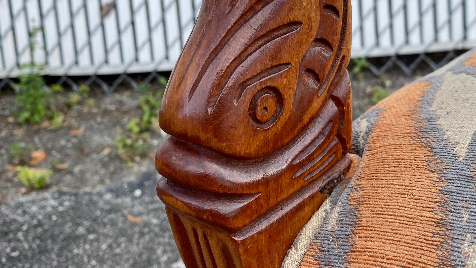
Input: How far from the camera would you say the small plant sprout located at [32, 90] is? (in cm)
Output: 150.4
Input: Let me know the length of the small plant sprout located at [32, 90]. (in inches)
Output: 7.1
